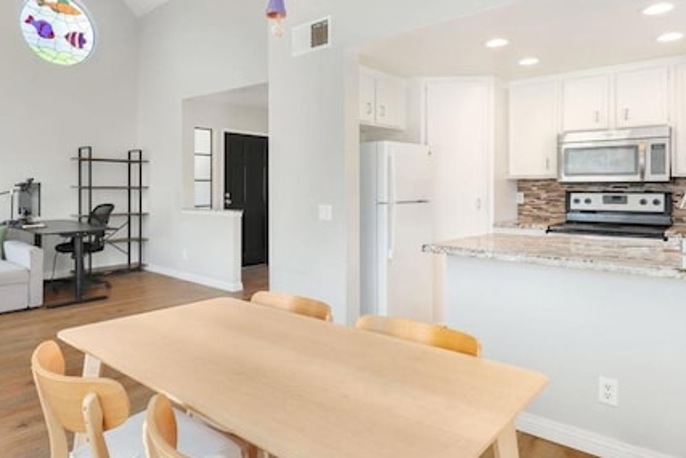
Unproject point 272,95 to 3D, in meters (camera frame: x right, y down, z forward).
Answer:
(-0.57, -1.06, 3.68)

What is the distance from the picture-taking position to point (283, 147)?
364 cm

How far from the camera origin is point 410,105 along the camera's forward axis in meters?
4.20

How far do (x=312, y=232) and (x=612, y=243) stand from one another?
1.82 m

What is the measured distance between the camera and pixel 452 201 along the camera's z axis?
4308 millimetres

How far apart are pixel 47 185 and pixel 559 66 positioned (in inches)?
230

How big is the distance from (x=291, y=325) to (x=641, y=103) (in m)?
3.45

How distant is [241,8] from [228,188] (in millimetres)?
2498

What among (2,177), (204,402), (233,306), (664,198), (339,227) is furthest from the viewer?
(2,177)

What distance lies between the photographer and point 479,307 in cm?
279

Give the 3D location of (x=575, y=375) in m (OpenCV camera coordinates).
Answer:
(1.09, 0.68, 2.52)

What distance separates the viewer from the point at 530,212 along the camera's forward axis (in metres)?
4.70

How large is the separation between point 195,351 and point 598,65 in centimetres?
381

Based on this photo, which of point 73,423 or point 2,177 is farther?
point 2,177

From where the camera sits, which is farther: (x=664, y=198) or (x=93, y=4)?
(x=93, y=4)

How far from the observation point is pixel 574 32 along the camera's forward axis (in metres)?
3.08

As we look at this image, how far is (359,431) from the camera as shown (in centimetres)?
112

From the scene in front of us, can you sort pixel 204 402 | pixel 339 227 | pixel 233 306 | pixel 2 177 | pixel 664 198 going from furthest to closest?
pixel 2 177, pixel 664 198, pixel 339 227, pixel 233 306, pixel 204 402

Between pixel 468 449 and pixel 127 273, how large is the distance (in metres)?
6.11

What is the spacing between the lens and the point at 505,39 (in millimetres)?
3161

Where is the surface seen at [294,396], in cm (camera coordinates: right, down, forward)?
(-13, 43, 127)

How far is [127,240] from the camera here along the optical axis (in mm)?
6420

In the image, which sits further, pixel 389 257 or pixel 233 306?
pixel 389 257
